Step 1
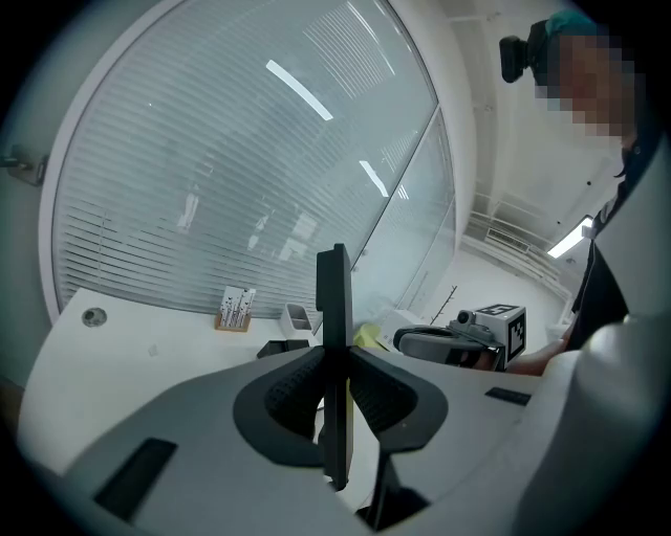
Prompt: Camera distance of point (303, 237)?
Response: Roughly 555 mm.

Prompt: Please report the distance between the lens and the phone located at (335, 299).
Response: Roughly 109 mm.

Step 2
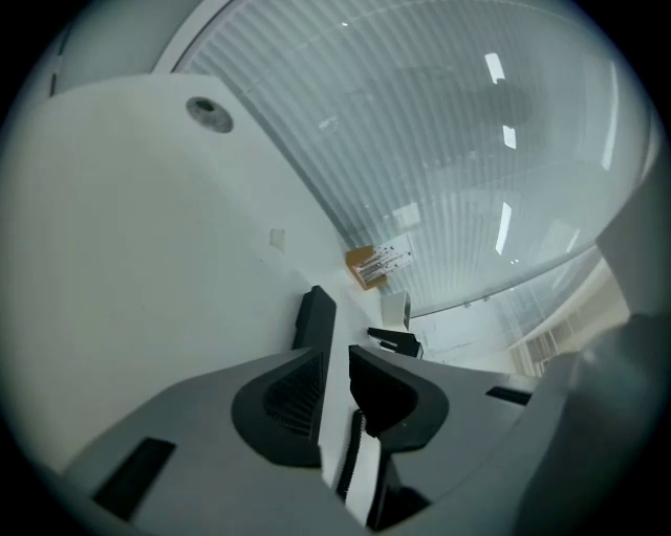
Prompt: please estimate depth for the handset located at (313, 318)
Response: Roughly 161 mm.

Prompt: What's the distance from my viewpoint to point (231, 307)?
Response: Roughly 106 mm.

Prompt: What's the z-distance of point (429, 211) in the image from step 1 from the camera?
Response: Roughly 1160 mm.

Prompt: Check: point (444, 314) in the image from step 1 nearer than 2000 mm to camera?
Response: No.

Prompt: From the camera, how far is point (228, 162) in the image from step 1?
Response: Roughly 298 mm.

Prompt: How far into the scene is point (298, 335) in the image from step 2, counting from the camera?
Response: Roughly 147 mm.

